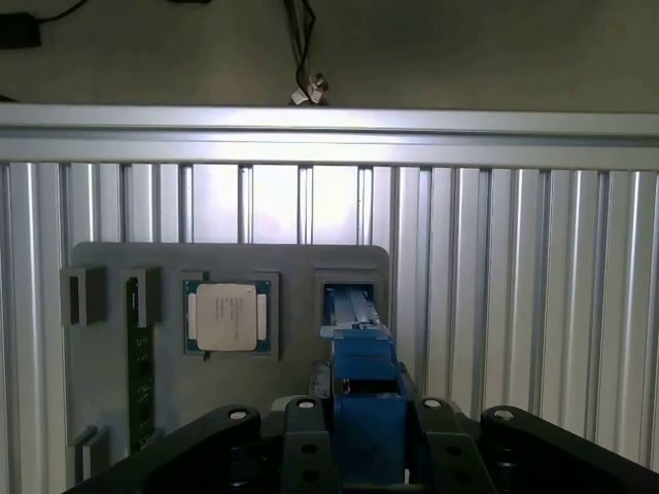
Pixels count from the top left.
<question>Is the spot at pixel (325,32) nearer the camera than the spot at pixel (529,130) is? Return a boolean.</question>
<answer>False</answer>
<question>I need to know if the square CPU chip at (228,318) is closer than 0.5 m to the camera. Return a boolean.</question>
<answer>True</answer>
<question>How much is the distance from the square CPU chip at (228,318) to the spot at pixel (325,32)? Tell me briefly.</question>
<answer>Estimated: 1.004 m.</answer>
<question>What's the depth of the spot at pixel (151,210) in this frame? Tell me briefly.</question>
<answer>0.265 m from the camera.</answer>
